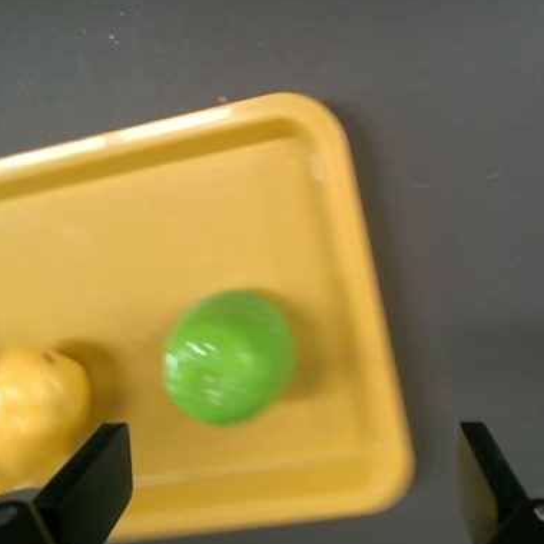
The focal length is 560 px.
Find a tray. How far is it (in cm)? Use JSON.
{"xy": [329, 188], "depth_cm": 31.4}
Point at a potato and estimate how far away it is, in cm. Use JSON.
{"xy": [26, 411], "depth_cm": 31.8}
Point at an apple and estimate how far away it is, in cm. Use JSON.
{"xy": [229, 357], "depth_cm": 28.1}
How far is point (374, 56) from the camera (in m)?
0.32
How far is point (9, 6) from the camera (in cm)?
34.0
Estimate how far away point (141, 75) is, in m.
0.34
